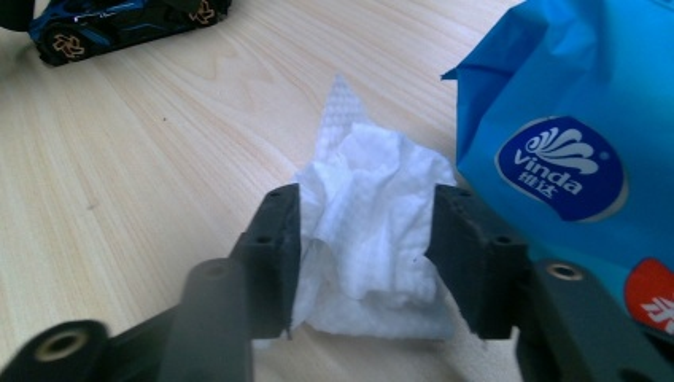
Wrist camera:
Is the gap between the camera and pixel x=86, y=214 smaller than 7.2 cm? No.
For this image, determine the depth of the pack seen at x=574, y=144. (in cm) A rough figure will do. 9 cm.
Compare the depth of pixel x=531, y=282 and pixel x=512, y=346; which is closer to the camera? Pixel x=531, y=282.
